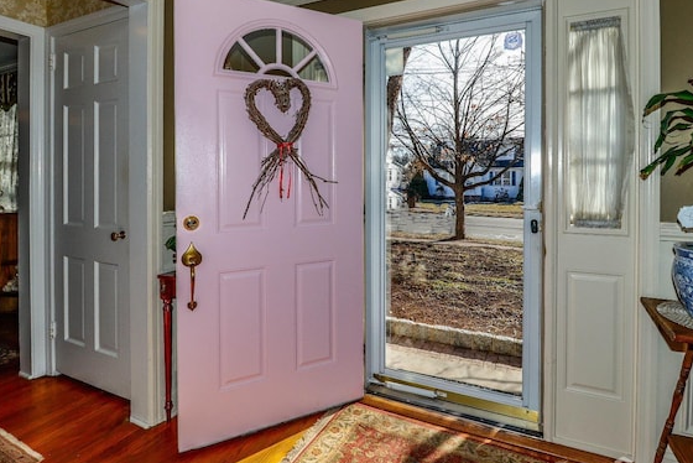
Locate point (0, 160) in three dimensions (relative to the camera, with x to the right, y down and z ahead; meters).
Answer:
(-3.46, -0.71, 4.54)

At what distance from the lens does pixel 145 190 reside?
2328mm

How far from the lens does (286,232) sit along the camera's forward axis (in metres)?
2.36

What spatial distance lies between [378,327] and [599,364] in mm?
1234

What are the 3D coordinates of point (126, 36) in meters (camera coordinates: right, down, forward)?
(-1.21, -1.07, 2.49)

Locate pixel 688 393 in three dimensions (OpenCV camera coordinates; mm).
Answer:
(1451, 685, 1909)

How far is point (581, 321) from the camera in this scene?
6.90 ft

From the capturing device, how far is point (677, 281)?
5.40 feet

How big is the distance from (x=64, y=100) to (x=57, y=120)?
5.7 inches

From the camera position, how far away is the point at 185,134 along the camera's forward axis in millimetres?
2084

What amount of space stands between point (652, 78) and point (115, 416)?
3091 millimetres

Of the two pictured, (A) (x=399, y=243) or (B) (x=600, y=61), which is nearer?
(B) (x=600, y=61)

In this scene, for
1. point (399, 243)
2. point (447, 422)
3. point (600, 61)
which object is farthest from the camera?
point (399, 243)

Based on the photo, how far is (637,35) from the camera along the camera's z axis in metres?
1.92

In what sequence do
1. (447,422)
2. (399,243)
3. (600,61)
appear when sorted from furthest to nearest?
1. (399,243)
2. (447,422)
3. (600,61)

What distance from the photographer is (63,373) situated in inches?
116

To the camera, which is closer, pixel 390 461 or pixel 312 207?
pixel 390 461

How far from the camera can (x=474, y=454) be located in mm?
2086

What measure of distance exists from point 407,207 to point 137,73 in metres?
1.64

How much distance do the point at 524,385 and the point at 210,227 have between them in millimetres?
1837

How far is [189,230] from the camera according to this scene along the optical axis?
2.09 metres

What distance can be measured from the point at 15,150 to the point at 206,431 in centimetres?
379

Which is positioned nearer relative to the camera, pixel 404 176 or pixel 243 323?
pixel 243 323
